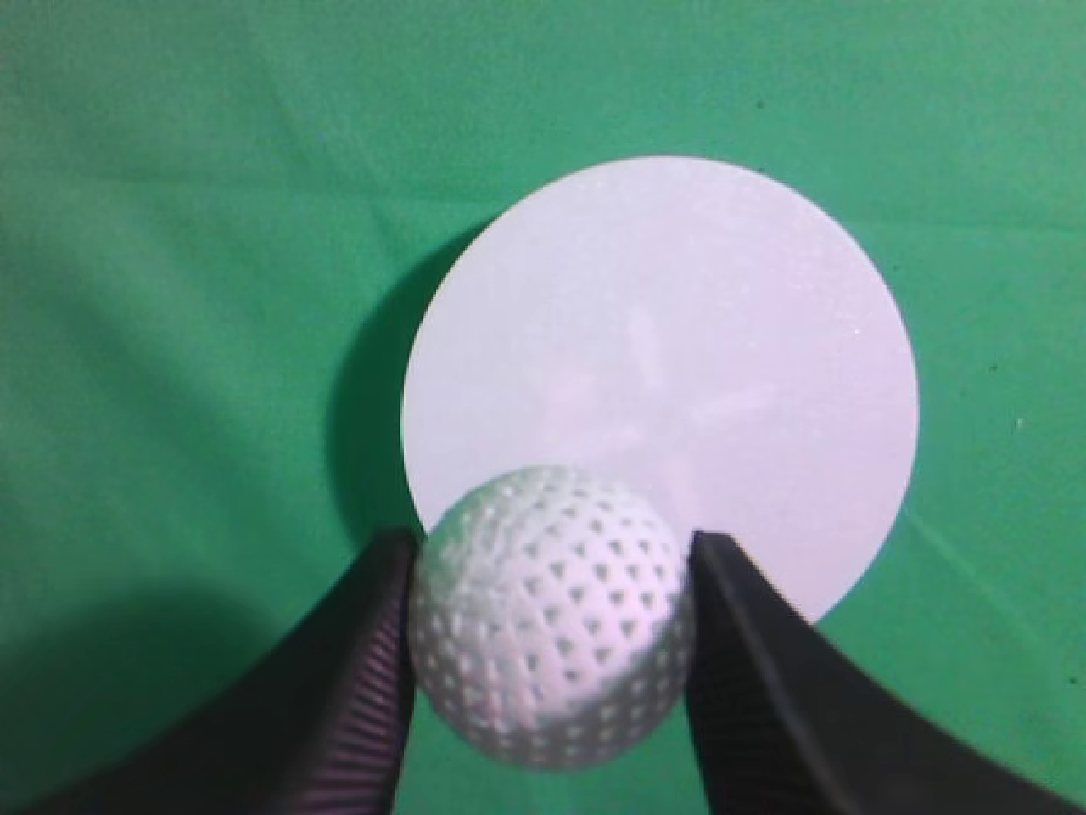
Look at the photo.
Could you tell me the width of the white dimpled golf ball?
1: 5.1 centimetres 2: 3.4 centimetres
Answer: 2
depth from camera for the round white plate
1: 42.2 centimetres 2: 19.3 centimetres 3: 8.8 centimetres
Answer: 2
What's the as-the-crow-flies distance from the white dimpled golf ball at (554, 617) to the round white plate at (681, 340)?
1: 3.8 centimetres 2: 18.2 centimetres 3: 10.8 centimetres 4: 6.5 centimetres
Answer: 3
